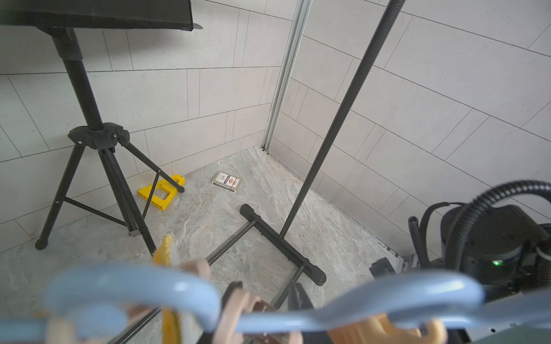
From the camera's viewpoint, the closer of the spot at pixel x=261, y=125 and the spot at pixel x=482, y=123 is the spot at pixel x=482, y=123.
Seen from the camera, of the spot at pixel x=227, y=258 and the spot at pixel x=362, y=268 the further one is the spot at pixel x=362, y=268.
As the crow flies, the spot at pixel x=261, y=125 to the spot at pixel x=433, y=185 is 0.67 metres.
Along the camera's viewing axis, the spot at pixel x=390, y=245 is 0.75 metres out.
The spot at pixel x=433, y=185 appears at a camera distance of 0.60 metres.
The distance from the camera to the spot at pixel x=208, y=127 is 0.66 metres.
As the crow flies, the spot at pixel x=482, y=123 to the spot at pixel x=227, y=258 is 0.74 metres.
